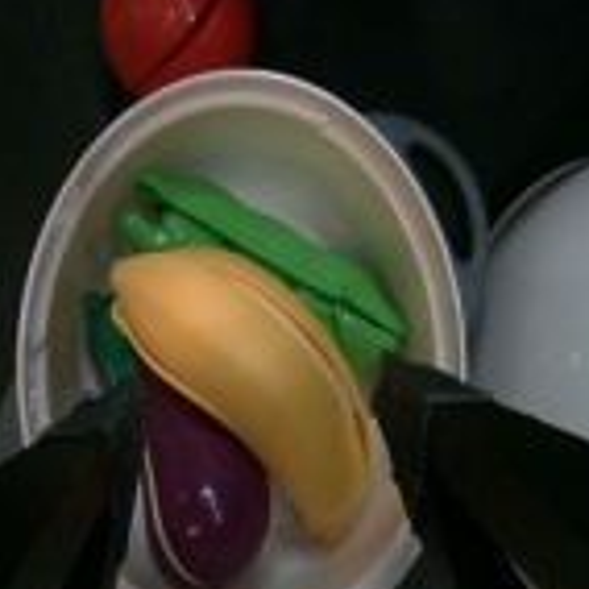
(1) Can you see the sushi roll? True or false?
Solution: false
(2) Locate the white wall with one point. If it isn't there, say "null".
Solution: null
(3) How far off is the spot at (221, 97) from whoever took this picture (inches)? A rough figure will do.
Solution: 7 inches
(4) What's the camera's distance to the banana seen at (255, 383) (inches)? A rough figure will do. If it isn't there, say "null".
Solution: 7 inches
